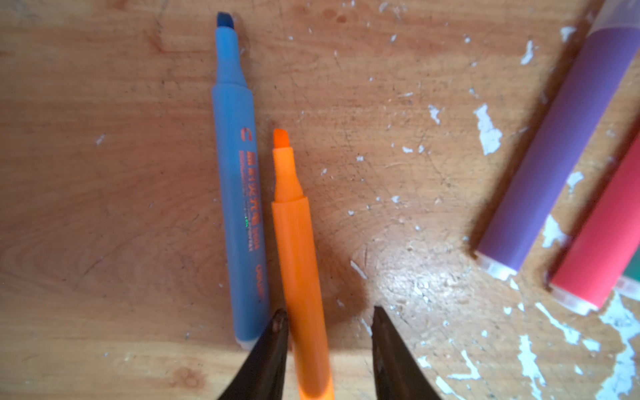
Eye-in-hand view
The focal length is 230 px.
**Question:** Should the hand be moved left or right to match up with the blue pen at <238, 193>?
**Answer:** Left.

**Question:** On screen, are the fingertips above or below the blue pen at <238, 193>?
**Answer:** Below.

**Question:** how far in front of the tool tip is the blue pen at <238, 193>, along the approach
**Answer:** 1.5 centimetres.

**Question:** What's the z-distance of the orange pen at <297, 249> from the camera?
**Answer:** 8.6 centimetres.

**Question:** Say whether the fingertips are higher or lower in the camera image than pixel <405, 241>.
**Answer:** Lower.

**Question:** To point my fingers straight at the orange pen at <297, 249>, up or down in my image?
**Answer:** Up.

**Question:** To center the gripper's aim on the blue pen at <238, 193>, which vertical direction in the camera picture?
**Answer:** Up.

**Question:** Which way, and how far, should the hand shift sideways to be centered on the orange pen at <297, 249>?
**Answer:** 1.0 centimetres left.

